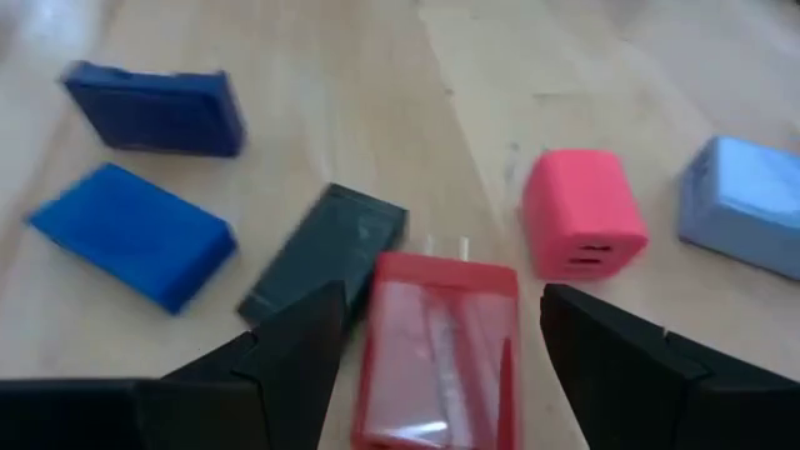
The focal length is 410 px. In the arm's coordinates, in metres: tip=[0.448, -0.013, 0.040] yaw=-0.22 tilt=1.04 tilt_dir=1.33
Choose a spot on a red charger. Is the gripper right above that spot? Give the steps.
Red charger: pixel (431, 344)
Going straight down, the gripper lands at: (438, 309)
Offset right in the image ~ -0.002 m
Offset up in the image ~ -0.011 m
Image right, in the arm's axes = (cos(yaw), sin(yaw)) = (cos(-0.22), sin(-0.22)) = (0.976, -0.218)
Image up, in the arm's axes = (-sin(yaw), cos(yaw)) = (0.218, 0.976)
Move = offset right * image right + offset up * image up = -0.002 * (0.976, -0.218) + (-0.011) * (0.218, 0.976) = (-0.004, -0.010) m
Goal = tip + move = (0.448, -0.013) + (-0.004, -0.010) = (0.444, -0.023) m
Length of the move = sqrt((-0.004)**2 + (-0.010)**2) = 0.011 m
Lined up (within 0.02 m)? 0.011 < 0.02, so yes
